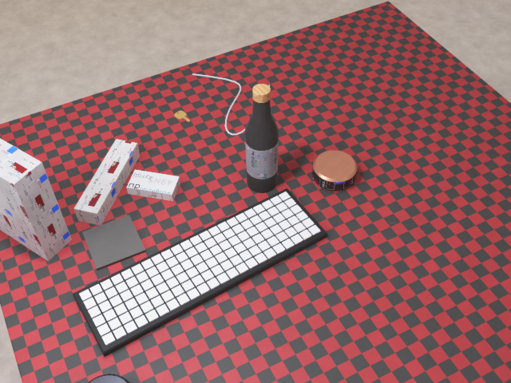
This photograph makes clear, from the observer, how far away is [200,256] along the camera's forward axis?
109.1 centimetres

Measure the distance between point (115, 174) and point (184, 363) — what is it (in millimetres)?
403

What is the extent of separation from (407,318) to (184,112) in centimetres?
64.4

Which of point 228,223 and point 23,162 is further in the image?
point 228,223

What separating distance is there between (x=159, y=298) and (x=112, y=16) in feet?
7.630

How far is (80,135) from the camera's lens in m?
1.317

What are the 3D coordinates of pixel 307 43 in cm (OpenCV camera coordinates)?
(12.7, -36.0, 152.0)

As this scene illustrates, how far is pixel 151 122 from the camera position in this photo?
4.398 ft

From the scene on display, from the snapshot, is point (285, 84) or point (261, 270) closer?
point (261, 270)

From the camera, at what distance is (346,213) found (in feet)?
3.834

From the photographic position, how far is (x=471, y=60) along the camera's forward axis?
2786 mm

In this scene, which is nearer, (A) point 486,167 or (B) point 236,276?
(B) point 236,276

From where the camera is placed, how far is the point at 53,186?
1223 mm

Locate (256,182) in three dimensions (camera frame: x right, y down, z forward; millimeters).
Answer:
(2, -17, 1184)

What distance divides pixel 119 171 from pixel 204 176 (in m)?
0.163

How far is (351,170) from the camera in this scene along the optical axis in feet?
3.914

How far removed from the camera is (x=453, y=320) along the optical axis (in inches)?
40.09
